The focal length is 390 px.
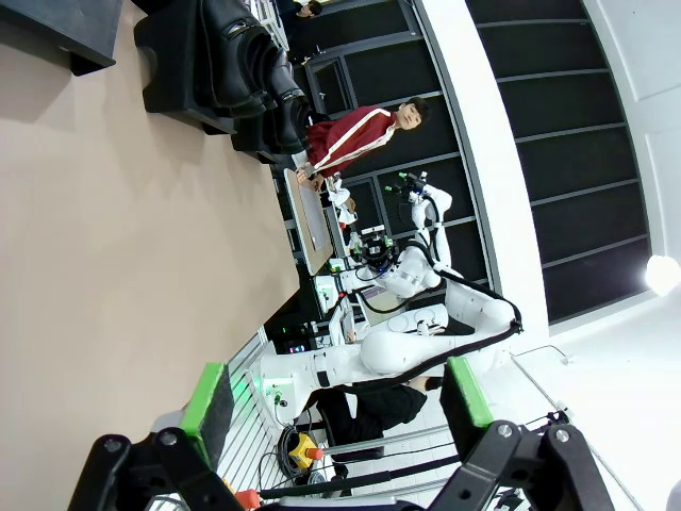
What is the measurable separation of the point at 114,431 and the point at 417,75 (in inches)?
197.41

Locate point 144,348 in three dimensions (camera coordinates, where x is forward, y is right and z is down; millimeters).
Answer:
(371, -211, 94)

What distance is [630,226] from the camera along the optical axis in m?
4.033

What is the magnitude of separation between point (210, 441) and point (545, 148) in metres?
4.889

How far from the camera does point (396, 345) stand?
3.095 ft

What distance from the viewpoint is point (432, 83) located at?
4.433 metres

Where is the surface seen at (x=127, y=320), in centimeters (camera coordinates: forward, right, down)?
(35.4, -22.0, 6.2)

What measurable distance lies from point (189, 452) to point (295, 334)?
215.6cm

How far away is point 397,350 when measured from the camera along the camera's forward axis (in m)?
0.938

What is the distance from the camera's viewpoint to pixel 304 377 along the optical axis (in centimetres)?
98.8

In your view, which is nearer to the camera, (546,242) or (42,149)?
(42,149)

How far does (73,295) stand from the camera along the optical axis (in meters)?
0.285

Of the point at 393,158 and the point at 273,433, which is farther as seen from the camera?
the point at 393,158

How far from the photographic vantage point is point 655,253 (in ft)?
12.678

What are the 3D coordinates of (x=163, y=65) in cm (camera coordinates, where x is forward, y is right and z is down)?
(46.3, -25.3, -28.1)

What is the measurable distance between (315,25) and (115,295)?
530.9 cm

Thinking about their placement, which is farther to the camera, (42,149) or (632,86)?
(632,86)

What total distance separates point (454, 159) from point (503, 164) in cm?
64.3

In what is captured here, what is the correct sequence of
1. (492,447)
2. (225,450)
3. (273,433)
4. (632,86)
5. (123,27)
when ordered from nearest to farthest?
(492,447)
(123,27)
(225,450)
(273,433)
(632,86)

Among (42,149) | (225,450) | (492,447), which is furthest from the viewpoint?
(225,450)

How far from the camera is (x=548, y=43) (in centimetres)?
385.2

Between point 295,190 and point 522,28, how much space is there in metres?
3.982

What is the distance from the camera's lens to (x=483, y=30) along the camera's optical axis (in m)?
3.962
